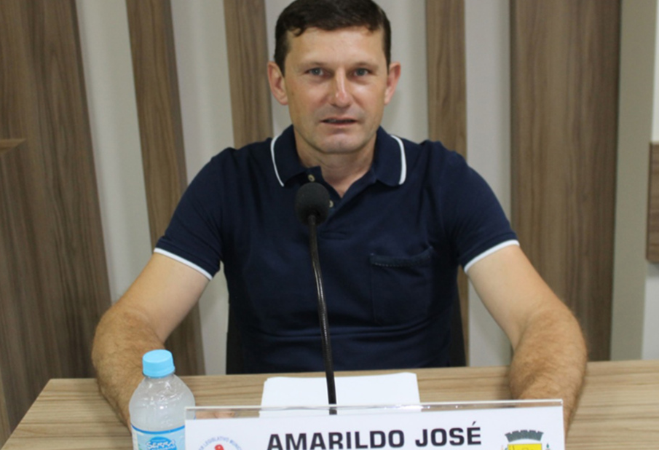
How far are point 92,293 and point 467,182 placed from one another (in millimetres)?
1148

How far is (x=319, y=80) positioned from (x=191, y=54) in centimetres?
67

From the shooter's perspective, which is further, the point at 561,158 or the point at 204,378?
the point at 561,158

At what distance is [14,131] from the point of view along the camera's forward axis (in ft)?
5.89

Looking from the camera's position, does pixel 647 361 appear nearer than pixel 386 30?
Yes

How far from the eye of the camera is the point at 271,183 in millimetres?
1556

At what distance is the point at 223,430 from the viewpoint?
28.5 inches

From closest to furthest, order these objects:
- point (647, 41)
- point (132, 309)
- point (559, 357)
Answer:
point (559, 357), point (132, 309), point (647, 41)

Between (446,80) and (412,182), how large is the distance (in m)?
0.53

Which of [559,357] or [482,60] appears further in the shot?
[482,60]

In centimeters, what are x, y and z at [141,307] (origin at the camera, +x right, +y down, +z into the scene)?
(-34, 15, 138)

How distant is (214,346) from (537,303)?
119 cm

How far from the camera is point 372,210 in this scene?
1.53 m

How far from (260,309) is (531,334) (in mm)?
558

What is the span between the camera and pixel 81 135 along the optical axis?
2015 millimetres

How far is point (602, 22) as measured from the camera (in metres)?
1.93

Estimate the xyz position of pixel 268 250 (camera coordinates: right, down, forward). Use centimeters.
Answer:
(-12, 5, 152)

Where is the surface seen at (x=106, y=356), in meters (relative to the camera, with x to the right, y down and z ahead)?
(-0.35, 0.20, 1.19)

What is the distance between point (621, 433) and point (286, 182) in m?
0.80

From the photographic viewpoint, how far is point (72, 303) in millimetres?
2068

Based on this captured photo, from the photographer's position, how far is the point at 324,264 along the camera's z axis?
1.51 metres

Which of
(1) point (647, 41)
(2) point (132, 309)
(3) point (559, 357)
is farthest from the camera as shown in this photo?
(1) point (647, 41)

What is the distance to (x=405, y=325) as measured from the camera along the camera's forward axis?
5.04ft
